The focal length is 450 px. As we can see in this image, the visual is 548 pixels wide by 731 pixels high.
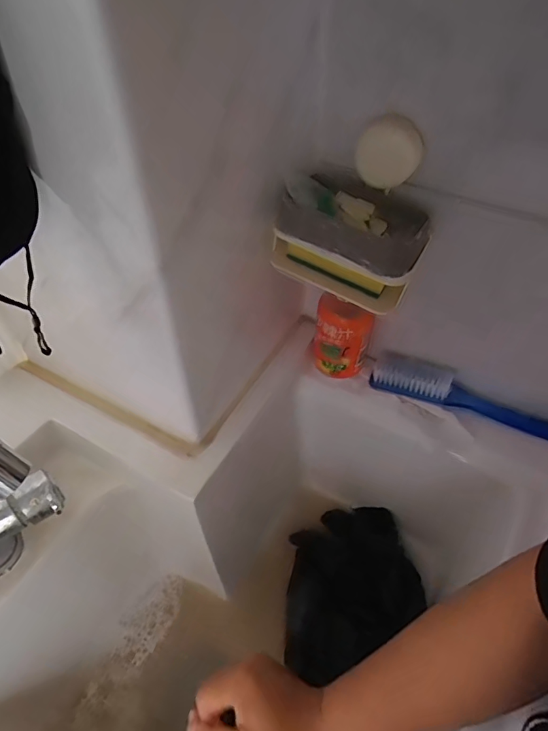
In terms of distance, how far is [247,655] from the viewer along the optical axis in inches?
20.50

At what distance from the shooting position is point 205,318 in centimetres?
62.3

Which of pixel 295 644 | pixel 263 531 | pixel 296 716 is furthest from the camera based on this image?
pixel 263 531

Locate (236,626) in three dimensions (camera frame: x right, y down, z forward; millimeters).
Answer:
(-45, 309, 536)

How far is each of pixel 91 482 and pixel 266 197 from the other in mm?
345

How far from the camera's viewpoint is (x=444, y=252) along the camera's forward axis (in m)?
0.434

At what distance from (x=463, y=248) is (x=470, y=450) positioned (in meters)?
0.216

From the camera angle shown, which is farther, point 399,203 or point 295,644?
point 295,644

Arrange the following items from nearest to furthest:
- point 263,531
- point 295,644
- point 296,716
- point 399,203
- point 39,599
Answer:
1. point 296,716
2. point 399,203
3. point 39,599
4. point 295,644
5. point 263,531

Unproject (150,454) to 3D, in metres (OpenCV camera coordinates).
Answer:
(-0.127, 0.091, 0.467)

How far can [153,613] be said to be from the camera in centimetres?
54.3

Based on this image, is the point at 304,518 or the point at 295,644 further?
the point at 304,518

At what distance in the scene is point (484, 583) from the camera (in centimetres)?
34.5

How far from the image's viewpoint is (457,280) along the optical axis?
0.450 metres

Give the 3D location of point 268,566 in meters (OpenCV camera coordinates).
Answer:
(-0.007, 0.260, 0.587)

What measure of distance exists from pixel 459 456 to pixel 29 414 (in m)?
0.478

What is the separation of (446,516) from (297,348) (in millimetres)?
276

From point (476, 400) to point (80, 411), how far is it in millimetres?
445

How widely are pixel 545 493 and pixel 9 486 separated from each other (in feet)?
1.578

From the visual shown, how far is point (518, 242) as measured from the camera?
0.396 m

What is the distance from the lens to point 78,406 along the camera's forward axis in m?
0.508

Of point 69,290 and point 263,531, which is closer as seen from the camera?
point 69,290

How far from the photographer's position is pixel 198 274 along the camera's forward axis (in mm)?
574
